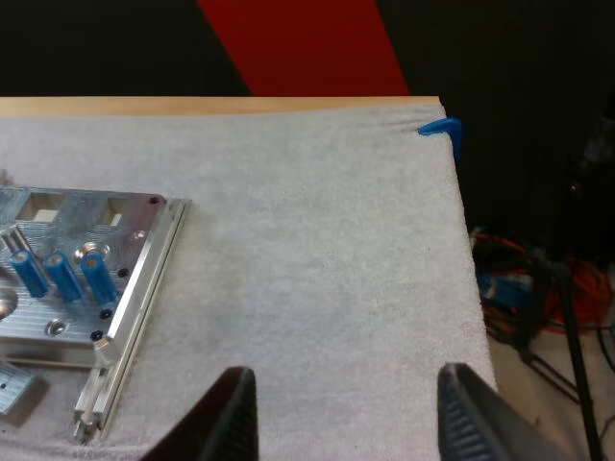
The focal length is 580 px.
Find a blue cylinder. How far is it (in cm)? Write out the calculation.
Location: (24, 263)
Edge pixels: (17, 252), (45, 294)
Size in pixels = √((45 − 17)² + (294 − 252)²) = 50 px
True size ≈ 4.6 cm
Depth = focal length × true size / size in pixels = 580 × 4.6 / 50 = 53.4 cm
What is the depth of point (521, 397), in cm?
146.5
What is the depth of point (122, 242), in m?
0.564
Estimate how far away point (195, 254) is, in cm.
62.8
